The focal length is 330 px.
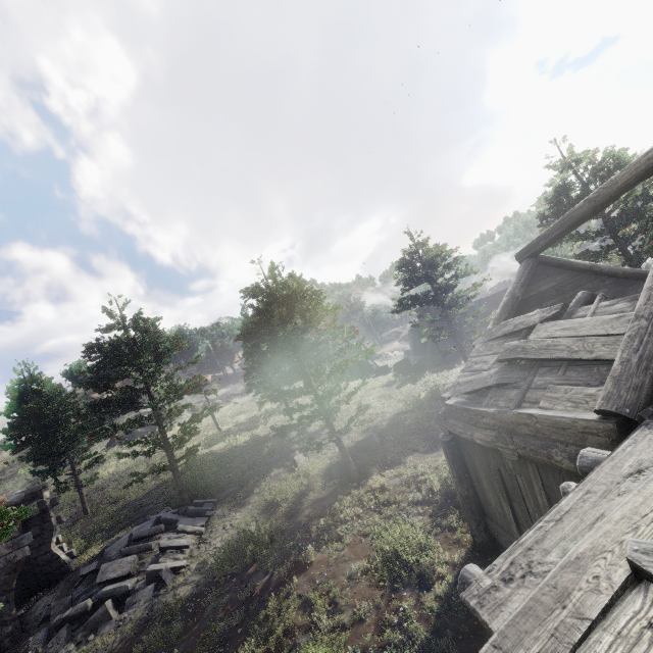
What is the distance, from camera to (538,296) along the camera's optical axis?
30.4 feet

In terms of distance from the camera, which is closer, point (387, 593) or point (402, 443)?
point (387, 593)

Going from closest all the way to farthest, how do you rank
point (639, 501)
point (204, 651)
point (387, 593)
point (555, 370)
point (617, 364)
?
point (639, 501) < point (617, 364) < point (555, 370) < point (387, 593) < point (204, 651)

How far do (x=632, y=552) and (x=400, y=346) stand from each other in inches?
2064

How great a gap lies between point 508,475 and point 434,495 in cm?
511

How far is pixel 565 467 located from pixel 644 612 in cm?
292

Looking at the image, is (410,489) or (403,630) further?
(410,489)

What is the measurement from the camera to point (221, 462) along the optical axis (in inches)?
877

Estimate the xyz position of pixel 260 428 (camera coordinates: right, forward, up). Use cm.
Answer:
(-578, 2867, -892)

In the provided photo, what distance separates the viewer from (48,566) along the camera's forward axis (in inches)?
575

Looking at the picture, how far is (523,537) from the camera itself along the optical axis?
3.12 metres

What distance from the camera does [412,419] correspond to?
60.7 ft

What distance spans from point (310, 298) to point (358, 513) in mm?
7901

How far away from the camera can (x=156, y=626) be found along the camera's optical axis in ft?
30.8

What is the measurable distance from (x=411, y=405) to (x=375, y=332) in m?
42.9

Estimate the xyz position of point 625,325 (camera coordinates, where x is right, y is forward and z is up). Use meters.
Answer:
(4.31, 4.70, 0.01)

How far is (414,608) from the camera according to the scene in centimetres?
686

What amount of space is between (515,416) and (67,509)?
2895 cm

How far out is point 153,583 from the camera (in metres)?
11.1

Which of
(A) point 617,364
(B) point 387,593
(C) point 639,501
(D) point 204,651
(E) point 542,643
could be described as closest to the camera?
(E) point 542,643

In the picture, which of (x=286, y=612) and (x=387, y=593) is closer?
(x=387, y=593)

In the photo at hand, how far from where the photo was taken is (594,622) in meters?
2.16

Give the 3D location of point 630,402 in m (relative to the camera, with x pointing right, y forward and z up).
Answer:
(3.43, 3.69, -0.86)
